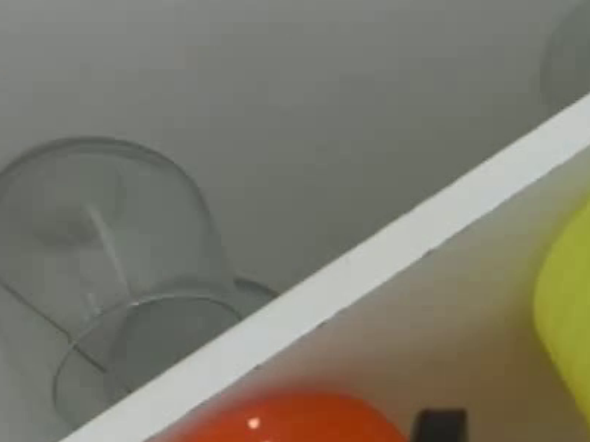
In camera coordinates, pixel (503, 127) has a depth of 54.7 centimetres.
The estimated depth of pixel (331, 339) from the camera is 21.3 centimetres.
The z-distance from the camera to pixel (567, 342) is 21.3 centimetres.
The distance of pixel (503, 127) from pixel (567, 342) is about 34.6 centimetres.
